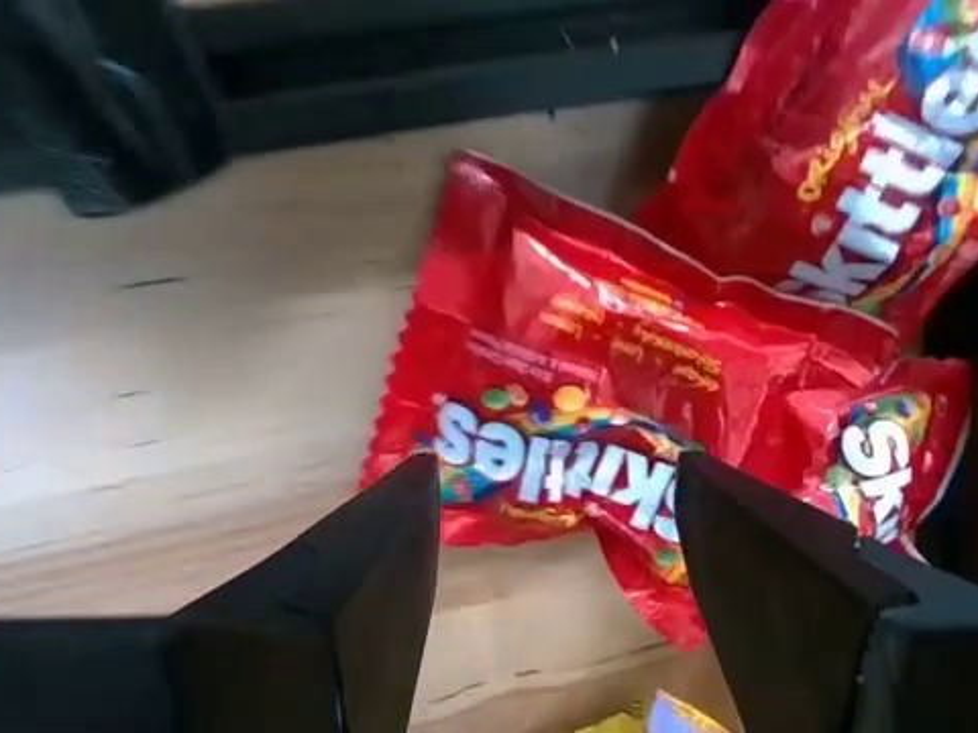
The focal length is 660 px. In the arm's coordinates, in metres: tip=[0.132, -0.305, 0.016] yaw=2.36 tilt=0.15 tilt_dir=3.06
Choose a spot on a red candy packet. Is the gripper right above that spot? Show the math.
Red candy packet: pixel (585, 440)
Going straight down, the gripper lands at: (558, 455)
Offset right in the image ~ 0.004 m
Offset up in the image ~ 0.003 m
Image right, in the arm's axes = (cos(yaw), sin(yaw)) = (cos(2.36), sin(2.36)) = (-0.710, 0.704)
Image up, in the arm's axes = (-sin(yaw), cos(yaw)) = (-0.704, -0.710)
Move = offset right * image right + offset up * image up = 0.004 * (-0.710, 0.704) + 0.003 * (-0.704, -0.710) = (-0.005, 0.001) m
New position = tip + move = (0.132, -0.305) + (-0.005, 0.001) = (0.127, -0.304) m
Length of the move = sqrt((-0.005)**2 + 0.001**2) = 0.005 m
Lined up (within 0.02 m)? 0.005 < 0.02, so yes
